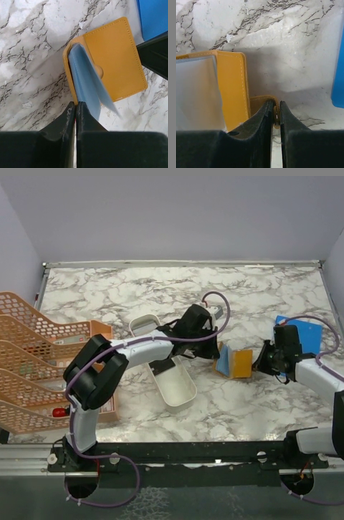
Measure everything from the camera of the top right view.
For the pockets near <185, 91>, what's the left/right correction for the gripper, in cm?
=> left: 9.0
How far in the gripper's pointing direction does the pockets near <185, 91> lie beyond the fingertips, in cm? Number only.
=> 0.9
